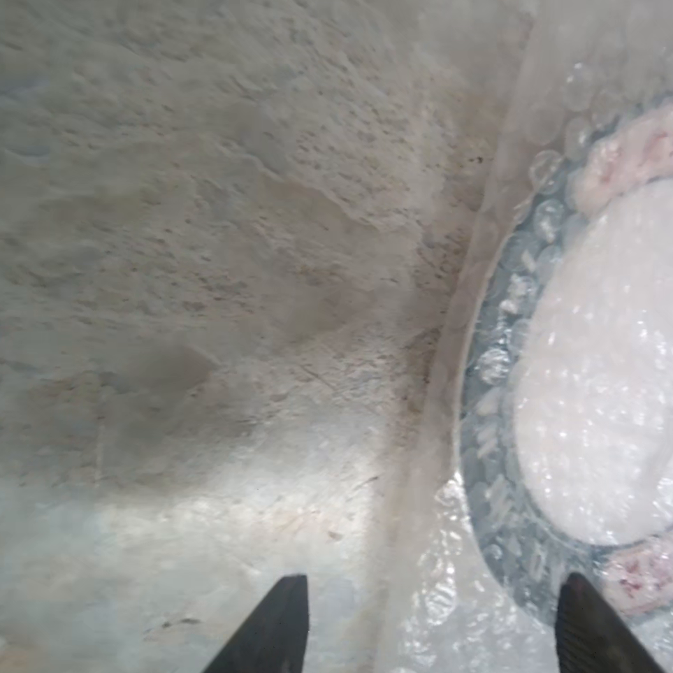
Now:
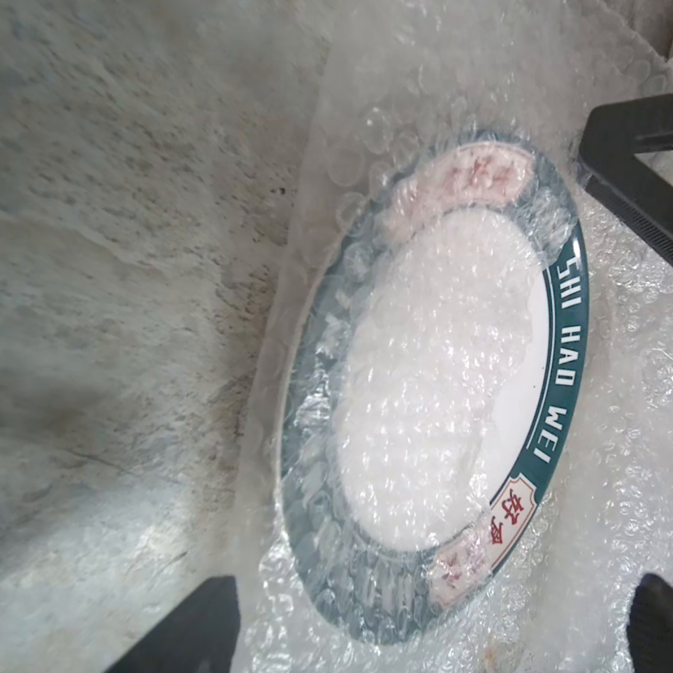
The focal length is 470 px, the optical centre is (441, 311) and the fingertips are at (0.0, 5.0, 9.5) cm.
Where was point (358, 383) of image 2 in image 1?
[538, 344]
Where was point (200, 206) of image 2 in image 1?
[410, 173]
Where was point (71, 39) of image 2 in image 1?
[327, 38]
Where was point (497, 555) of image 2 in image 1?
out of view
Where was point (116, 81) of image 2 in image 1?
[355, 69]
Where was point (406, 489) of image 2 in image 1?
[583, 473]
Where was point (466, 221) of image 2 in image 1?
out of view
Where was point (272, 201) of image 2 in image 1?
[470, 170]
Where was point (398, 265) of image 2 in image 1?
[590, 230]
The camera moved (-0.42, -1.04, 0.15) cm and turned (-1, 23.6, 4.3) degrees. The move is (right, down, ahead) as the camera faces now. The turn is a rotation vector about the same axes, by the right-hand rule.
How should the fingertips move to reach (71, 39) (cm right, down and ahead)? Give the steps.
Same point in image 1: (327, 38)
Lens distortion: small, but non-square pixels can throw off triangulation
Estimated depth: about 8.3 cm
Right of the camera: about -6.6 cm
Down from the camera: about -4.6 cm
From the fingertips = (right, down, depth) - fingertips = (-6.6, -4.6, 8.3) - (0.0, 5.0, 9.5) = (-6.6, -9.6, -1.2) cm
Would the fingertips close on that exact spot? no
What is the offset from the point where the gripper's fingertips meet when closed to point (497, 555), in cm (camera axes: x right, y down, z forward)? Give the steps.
Same point in image 1: out of view, so can't triangulate
Estimated depth: about 22.8 cm
Right of the camera: about 2.7 cm
Down from the camera: about 11.1 cm
From the fingertips = (right, down, depth) - fingertips = (2.7, 11.1, 22.8) - (0.0, 5.0, 9.5) = (2.7, 6.1, 13.3) cm
Would the fingertips close on that exact spot? no
